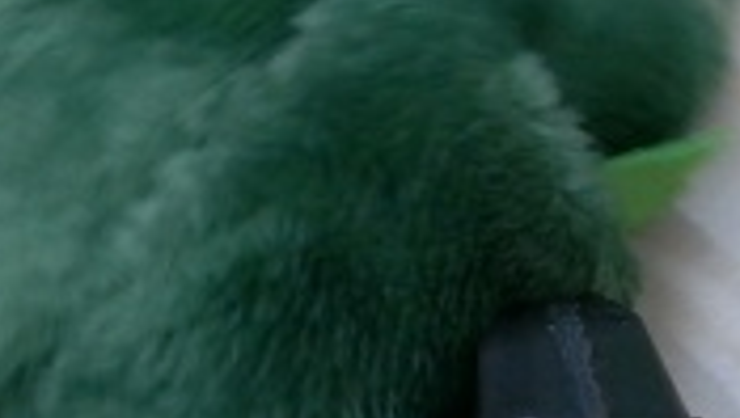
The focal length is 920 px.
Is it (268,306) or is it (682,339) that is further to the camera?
(682,339)

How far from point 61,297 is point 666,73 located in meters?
0.085

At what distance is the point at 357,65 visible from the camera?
93mm

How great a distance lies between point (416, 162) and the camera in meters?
0.091

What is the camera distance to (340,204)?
90mm

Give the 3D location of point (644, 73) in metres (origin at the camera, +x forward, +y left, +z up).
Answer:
(0.124, -0.038, 0.018)

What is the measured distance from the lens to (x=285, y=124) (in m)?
0.091

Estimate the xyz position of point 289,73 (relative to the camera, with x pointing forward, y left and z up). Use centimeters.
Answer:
(9.4, 0.8, 1.3)

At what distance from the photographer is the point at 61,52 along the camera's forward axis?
0.329 ft

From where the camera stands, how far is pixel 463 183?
0.092m

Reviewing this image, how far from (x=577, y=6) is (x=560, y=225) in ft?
0.115

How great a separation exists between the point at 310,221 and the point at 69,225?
0.023 meters

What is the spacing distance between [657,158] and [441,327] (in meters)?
0.045

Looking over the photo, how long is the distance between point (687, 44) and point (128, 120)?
7.9 centimetres

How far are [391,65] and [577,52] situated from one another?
0.105ft

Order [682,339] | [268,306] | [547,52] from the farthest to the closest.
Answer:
[682,339] → [547,52] → [268,306]

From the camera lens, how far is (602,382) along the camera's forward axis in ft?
0.262

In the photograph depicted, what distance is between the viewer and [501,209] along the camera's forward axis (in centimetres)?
9.2

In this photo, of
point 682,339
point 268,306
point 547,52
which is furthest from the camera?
point 682,339

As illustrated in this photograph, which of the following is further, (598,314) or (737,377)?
(737,377)

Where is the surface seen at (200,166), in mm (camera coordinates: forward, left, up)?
(91, 16, 4)

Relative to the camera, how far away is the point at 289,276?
0.288 ft

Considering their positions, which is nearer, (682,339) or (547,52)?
(547,52)
